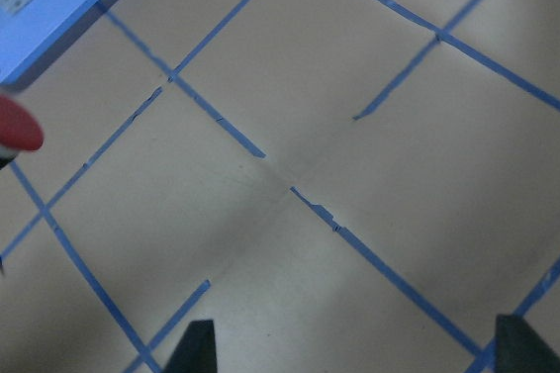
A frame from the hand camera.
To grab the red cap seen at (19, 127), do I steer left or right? left
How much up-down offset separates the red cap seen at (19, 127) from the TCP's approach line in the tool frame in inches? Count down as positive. -2.6
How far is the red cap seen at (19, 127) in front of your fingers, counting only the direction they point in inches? 3.5
